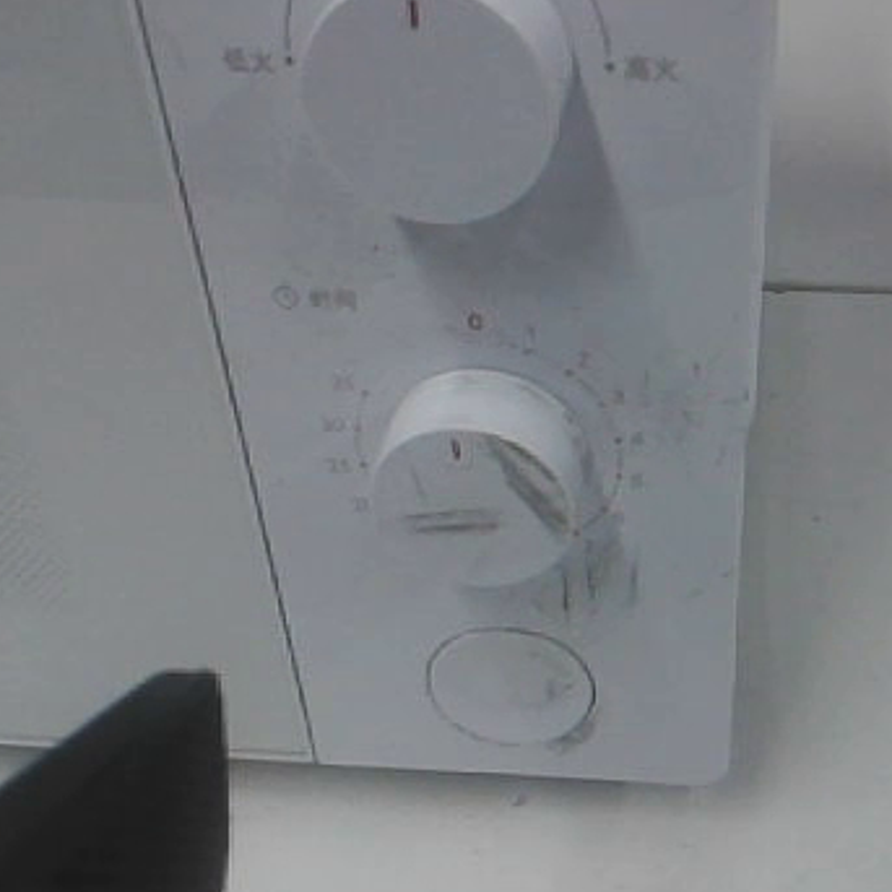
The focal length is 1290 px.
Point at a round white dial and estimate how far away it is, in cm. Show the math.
Location: (435, 58)
Opposite edges: (315, 18), (554, 138)
Apparent span = sqrt((554 - 315)^2 + (138 - 18)^2) = 267 px
Physical span: about 3.5 cm
Depth = focal length * physical span / apparent span = 1290 * 3.5 / 267 = 16.9 cm
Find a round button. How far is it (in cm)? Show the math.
Location: (511, 687)
Opposite edges: (430, 687), (594, 687)
Apparent span = 594 - 430 = 164 px
Physical span: about 3.5 cm
Depth = focal length * physical span / apparent span = 1290 * 3.5 / 164 = 27.5 cm
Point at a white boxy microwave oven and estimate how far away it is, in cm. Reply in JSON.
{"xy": [279, 211], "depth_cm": 21.1}
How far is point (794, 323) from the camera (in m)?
0.48
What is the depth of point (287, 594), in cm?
26.3
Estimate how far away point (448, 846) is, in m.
0.30
